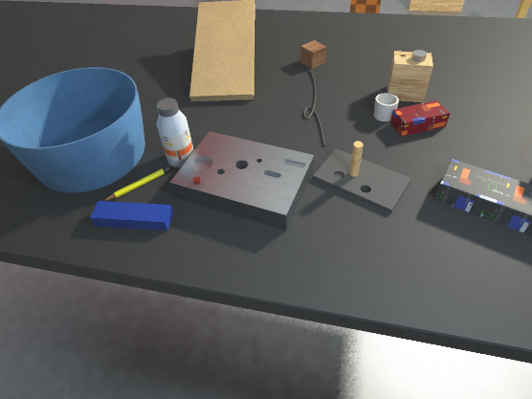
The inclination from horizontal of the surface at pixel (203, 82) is 19°.
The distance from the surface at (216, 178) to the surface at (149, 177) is 0.12m.
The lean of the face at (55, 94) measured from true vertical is 7°.
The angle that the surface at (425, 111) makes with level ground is 0°.
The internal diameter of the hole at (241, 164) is 0.02m.
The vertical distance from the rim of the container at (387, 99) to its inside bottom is 0.03m.
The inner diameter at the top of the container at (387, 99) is 0.03m.
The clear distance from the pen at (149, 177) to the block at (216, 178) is 0.03m.
